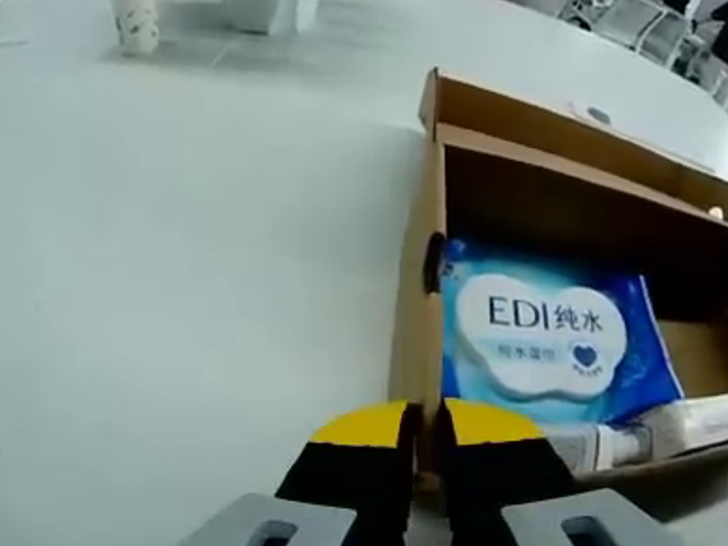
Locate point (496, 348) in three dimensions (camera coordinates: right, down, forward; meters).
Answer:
(0.066, 0.040, 0.193)

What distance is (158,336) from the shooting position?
0.203 meters

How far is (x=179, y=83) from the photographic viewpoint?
1.154ft

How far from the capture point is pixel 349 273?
0.247 metres

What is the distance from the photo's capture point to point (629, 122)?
45.9 cm

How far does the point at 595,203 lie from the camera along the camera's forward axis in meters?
0.201

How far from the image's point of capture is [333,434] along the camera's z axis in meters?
0.094

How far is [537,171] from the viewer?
189 millimetres

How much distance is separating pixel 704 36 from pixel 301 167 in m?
4.191

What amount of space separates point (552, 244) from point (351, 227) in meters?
0.133

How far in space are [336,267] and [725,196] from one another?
0.357 m

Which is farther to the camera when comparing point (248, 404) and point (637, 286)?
point (637, 286)

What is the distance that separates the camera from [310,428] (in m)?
0.188

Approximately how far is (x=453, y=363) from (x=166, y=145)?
0.281 meters

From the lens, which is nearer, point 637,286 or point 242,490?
point 242,490

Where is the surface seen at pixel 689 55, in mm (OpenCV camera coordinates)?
(3090, -2049, 2394)

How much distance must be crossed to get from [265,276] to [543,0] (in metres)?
2.918

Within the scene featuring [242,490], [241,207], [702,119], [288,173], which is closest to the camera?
[242,490]

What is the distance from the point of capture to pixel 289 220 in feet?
0.869

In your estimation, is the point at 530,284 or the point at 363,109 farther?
the point at 363,109

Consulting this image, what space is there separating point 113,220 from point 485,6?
0.847 meters

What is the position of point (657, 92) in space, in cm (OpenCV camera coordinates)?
(61.7, -37.4, 60.3)

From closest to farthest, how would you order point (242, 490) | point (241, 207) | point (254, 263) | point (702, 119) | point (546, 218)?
point (242, 490), point (546, 218), point (254, 263), point (241, 207), point (702, 119)
